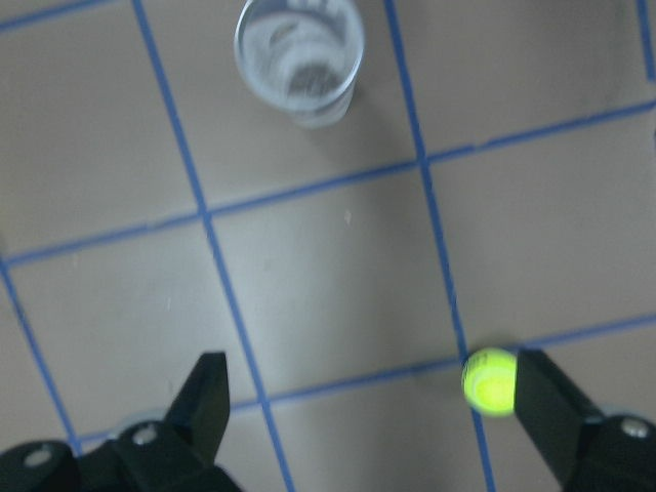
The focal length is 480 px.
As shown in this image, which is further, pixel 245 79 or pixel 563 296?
pixel 563 296

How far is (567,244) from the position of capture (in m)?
0.524

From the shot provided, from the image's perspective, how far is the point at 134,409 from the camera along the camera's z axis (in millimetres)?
565

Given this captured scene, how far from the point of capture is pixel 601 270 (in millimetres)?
529

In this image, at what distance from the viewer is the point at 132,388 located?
0.560 meters

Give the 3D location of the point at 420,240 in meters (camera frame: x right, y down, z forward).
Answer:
(0.099, -0.008, 0.523)

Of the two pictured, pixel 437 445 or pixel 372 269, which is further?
pixel 437 445

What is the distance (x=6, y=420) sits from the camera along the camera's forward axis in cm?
56.9

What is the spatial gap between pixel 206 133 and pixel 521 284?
0.381m

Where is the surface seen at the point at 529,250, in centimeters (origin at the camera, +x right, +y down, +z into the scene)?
(21.9, 0.3, 52.5)

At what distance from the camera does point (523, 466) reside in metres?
0.571

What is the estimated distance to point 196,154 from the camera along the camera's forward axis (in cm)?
50.5

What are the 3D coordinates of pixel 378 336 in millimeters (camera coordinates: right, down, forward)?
(55, 102, 545)

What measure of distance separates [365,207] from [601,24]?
0.303 metres

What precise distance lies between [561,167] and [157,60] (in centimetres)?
43.7

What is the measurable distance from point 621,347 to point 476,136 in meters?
0.298

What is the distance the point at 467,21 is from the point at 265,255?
1.055 ft

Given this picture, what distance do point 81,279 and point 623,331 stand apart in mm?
617

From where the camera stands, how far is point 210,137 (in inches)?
19.73

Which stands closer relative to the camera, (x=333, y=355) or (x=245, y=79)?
(x=245, y=79)

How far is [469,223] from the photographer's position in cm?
51.9
